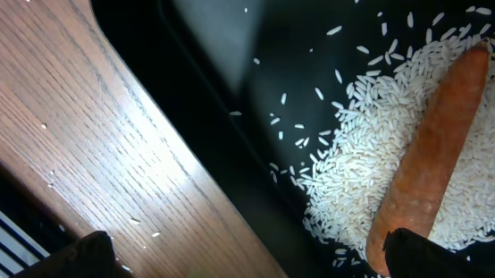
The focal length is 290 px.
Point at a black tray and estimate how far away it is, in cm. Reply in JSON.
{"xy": [186, 37], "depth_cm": 14.7}
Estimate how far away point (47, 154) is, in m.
0.193
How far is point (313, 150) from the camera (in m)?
0.165
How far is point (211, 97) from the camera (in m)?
0.157
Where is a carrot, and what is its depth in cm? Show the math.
Pixel: (416, 190)
Endpoints: (379, 272), (485, 47)
Size in the image = √((485 − 379)² + (272 − 47)²) = 249 px
Physical size ≈ 13.0 cm
Depth = focal length × physical size / size in the image = 290 × 13.0 / 249 = 15.1 cm
